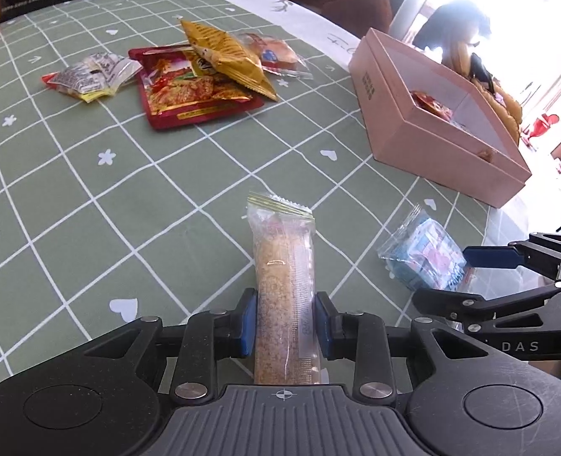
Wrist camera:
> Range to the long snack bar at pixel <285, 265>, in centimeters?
14.8
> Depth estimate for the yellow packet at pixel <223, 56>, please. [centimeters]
22.4
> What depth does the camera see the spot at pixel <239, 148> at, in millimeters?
234
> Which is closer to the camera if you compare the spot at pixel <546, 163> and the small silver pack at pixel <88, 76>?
small silver pack at pixel <88, 76>
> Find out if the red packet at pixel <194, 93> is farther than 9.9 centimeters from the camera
Yes.
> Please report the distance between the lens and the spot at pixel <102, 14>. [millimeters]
298
